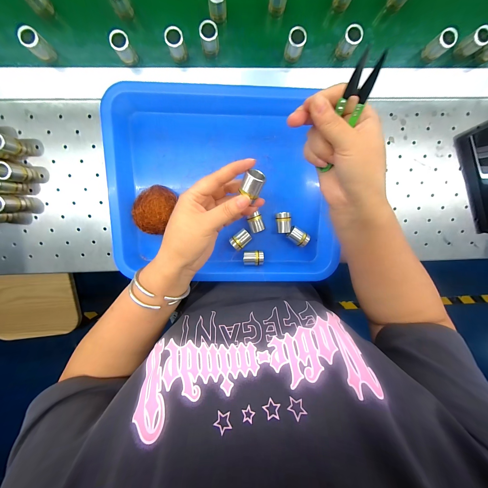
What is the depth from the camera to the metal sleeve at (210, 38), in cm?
27.5
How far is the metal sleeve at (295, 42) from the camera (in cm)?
27.7
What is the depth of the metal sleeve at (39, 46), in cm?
26.6
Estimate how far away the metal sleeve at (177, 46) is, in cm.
27.3
